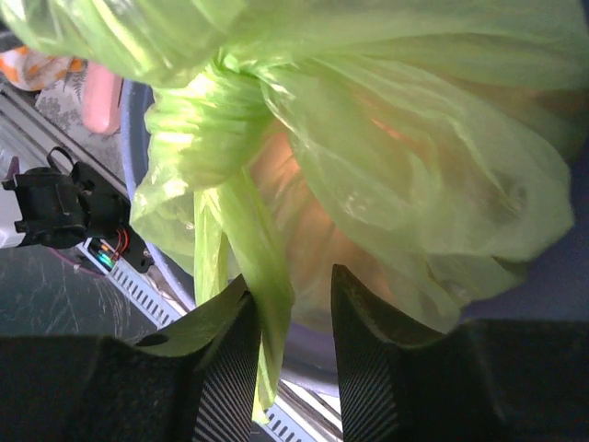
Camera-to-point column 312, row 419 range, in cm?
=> About 43.7cm.
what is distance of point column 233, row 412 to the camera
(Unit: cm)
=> About 8.1cm.
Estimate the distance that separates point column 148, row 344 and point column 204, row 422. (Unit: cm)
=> About 1.8cm.
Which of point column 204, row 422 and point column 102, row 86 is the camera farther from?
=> Point column 102, row 86.
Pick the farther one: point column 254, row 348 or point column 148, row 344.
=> Point column 254, row 348.
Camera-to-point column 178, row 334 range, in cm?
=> About 7.7cm.
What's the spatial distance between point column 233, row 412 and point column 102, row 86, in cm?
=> About 55.4cm.
